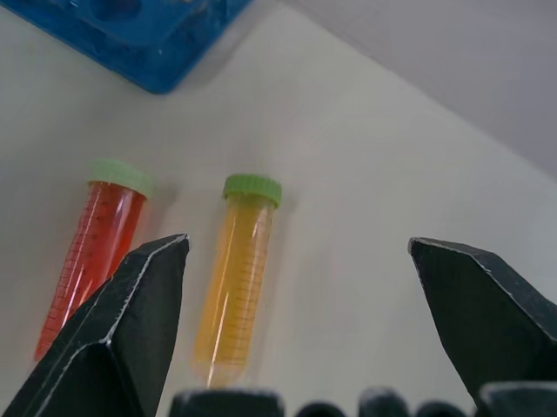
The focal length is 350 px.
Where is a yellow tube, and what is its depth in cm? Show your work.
Pixel: (235, 278)
Edge pixels: (212, 276), (261, 287)
Size in the image = √((261 − 212)² + (287 − 276)²) = 50 px
Actual size ≈ 2.8 cm
Depth = focal length × actual size / size in the image = 350 × 2.8 / 50 = 19.6 cm
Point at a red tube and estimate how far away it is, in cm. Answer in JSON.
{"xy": [91, 242], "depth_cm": 17.5}
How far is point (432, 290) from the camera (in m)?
0.089
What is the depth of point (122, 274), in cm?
6.9
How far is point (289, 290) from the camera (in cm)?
20.6
